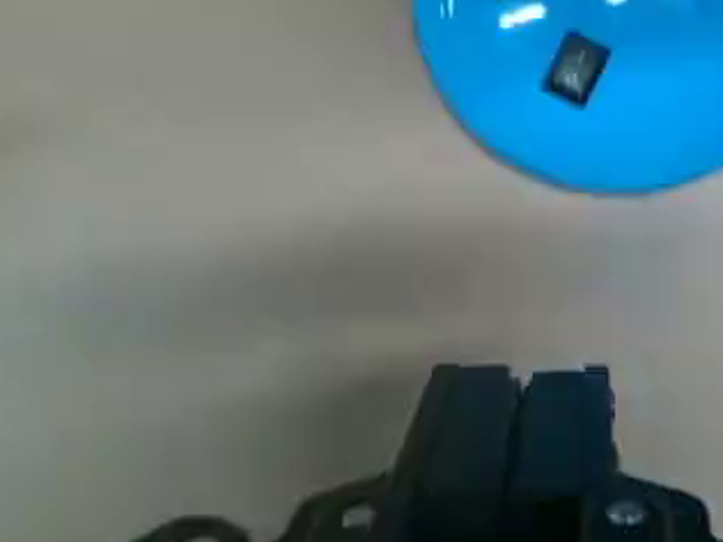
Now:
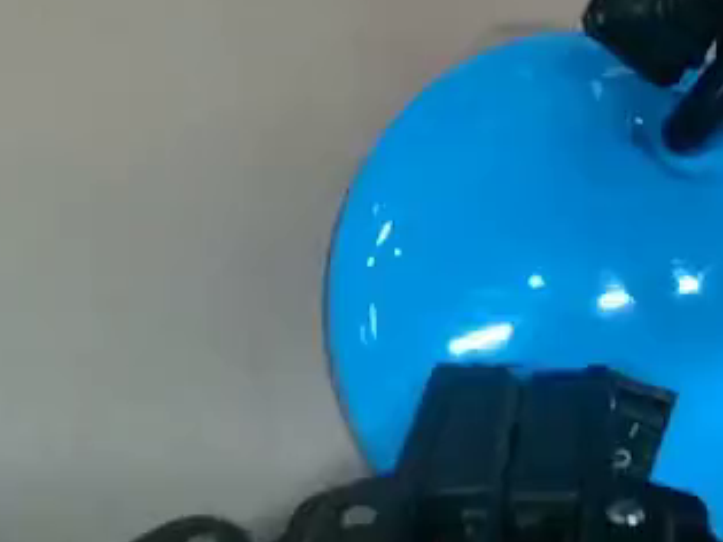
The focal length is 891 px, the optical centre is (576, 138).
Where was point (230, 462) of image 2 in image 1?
[388, 55]
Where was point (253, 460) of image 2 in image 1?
[401, 55]
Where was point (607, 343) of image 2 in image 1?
out of view
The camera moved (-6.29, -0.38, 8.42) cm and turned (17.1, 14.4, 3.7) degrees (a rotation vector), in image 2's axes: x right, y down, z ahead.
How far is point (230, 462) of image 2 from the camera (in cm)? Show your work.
In image 1: (388, 55)
Lens distortion: small
With the camera's turn undone = (388, 55) rotated by (-17.1, -14.4, -3.7) degrees = (131, 352)
Parallax in y = 352 - 462 = -110 px
Pixels from centre = 352 - 138 = 214 px
Depth = (focal length × move down - pixels from centre × move ahead) / parallax = (891 × (-0.38) - 214 × 8.42) / (-110) = (-338.58 - 1801.88) / (-110) = -2140.46 / (-110) = 19.5 cm
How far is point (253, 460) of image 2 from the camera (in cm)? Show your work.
In image 1: (401, 55)
Lens distortion: small
With the camera's turn undone = (401, 55) rotated by (-17.1, -14.4, -3.7) degrees = (146, 351)
Parallax in y = 351 - 460 = -109 px
Pixels from centre = 351 - 138 = 213 px
Depth = (focal length × move down - pixels from centre × move ahead) / parallax = (891 × (-0.38) - 213 × 8.42) / (-109) = (-338.58 - 1793.46) / (-109) = -2132.04 / (-109) = 19.6 cm
